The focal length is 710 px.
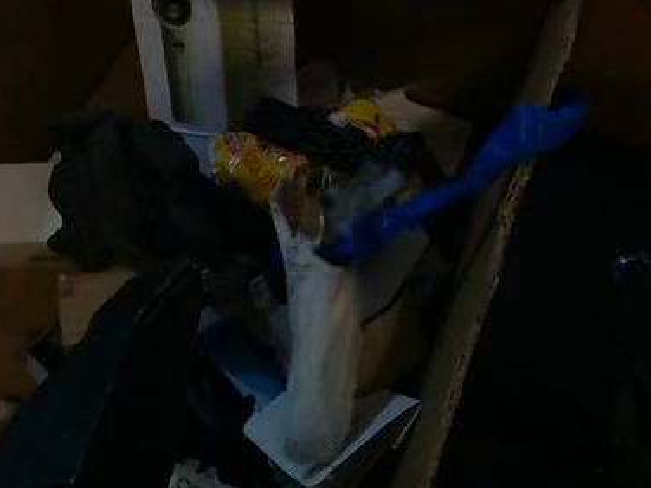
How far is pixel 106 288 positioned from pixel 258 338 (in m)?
0.074

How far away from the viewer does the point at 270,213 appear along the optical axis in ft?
1.051

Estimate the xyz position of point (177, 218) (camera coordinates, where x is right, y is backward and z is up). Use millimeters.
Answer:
(-61, -299, 11)

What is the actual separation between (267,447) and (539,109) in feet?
0.569

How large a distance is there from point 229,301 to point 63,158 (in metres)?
0.097

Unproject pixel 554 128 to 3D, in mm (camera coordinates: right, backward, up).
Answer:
(90, -271, 45)

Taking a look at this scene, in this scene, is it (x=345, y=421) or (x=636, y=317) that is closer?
(x=636, y=317)

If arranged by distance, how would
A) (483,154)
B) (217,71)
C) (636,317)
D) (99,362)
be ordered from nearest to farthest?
(99,362) → (636,317) → (483,154) → (217,71)

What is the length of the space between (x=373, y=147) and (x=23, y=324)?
0.214 meters

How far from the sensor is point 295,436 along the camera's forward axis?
0.288m

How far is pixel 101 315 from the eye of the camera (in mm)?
91

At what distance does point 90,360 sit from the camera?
0.082 meters

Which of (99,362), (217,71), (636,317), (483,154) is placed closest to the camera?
(99,362)

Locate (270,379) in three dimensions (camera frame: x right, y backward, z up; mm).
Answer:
(-23, -321, -59)

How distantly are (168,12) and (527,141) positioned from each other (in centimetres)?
19.7

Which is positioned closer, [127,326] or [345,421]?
[127,326]

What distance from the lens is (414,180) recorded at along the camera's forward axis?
323 millimetres

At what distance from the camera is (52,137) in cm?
31.9

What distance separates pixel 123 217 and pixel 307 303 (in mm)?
86

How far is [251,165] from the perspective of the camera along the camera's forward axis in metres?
0.339

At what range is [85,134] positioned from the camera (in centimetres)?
31.4

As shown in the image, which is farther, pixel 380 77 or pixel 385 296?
pixel 380 77

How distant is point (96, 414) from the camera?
0.073 m
